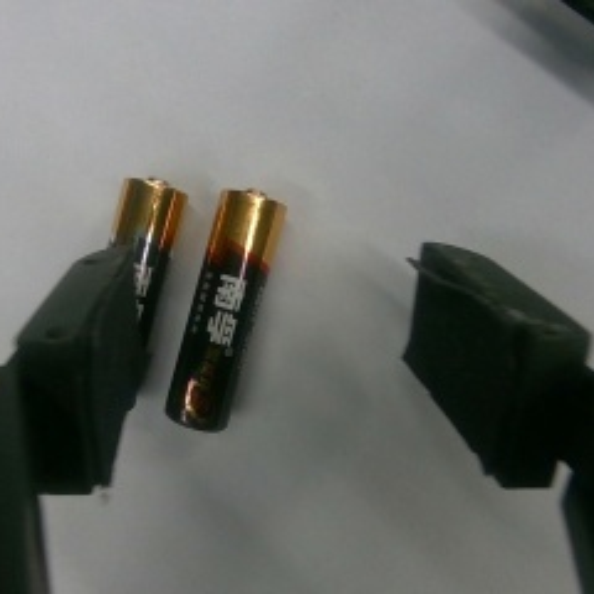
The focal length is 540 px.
Question: To grasp the AA battery located at (251, 216), what opening width is needed, in millimetres? Format: JSON
Answer: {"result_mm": 13}

